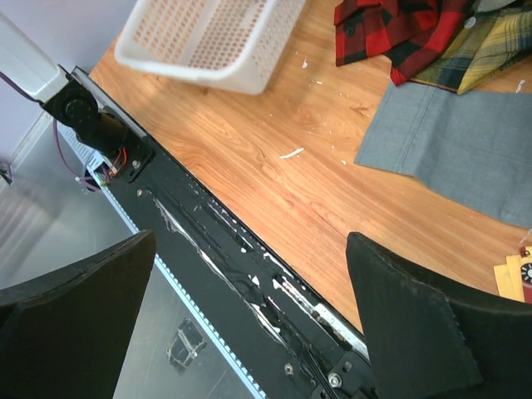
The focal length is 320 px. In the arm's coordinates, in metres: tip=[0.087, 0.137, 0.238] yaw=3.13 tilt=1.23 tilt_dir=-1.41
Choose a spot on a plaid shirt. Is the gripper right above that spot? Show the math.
Plaid shirt: at (409, 31)
Spot straight below the gripper: (352, 276)
Error right in the image ≈ 0.094 m
Error up in the image ≈ 0.280 m
Image right, in the arm's axes = (cos(yaw), sin(yaw)) = (cos(3.13), sin(3.13)) = (-1.000, 0.012)
Image up, in the arm's axes = (-sin(yaw), cos(yaw)) = (-0.012, -1.000)
Move = error right · image right + error up · image up = 0.094 · (-1.000, 0.012) + 0.280 · (-0.012, -1.000) = (-0.097, -0.279) m
Goal = tip + move = (0.087, 0.137) + (-0.097, -0.279) = (-0.010, -0.142) m
Length of the move = √((-0.097)² + (-0.279)²) = 0.295 m
Lined up (within 0.02 m)? 0.295 ≥ 0.02, so no
